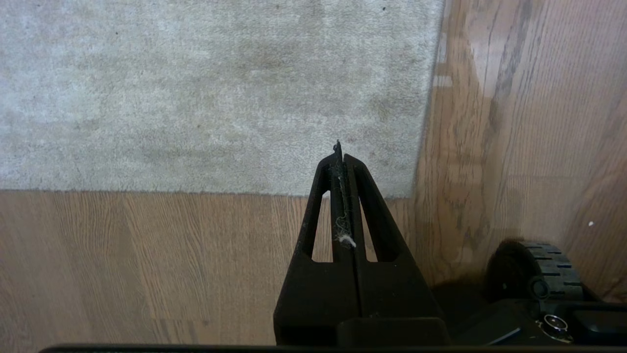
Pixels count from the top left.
- What is the distance between the camera and the rug at (205, 93)?
Options: 0.126 metres | 0.239 metres | 0.453 metres
- 0.453 metres
- What is the distance between the camera and the spot at (196, 286)?
Options: 0.263 metres | 0.396 metres | 0.597 metres
- 0.597 metres
- What is the distance between the camera and the spot at (548, 52)?
Options: 0.863 metres | 0.430 metres
- 0.430 metres
- What is the distance between the camera and the spot at (546, 311)?
Options: 0.371 metres | 0.195 metres
- 0.371 metres
- What is the distance between the camera and the spot at (362, 45)?
Options: 1.187 metres | 0.711 metres | 0.255 metres | 0.426 metres
- 0.426 metres
- What is the distance between the camera and the spot at (23, 23)?
Options: 0.837 metres | 0.427 metres
- 0.427 metres
- Need the closer of the spot at (122, 83) and the spot at (49, 271) to the camera.
Options: the spot at (49, 271) | the spot at (122, 83)
- the spot at (122, 83)
